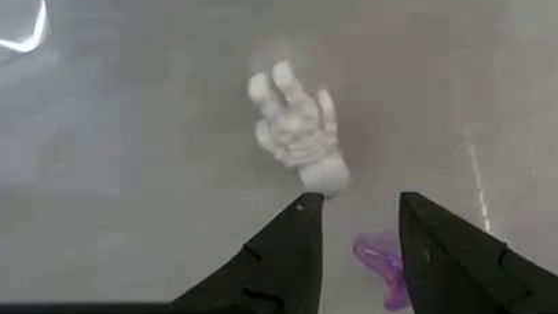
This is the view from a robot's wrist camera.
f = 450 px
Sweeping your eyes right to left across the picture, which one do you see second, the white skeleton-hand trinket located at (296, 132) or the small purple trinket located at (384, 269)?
the white skeleton-hand trinket
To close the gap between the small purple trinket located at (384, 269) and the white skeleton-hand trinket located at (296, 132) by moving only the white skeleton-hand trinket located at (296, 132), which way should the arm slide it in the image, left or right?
right
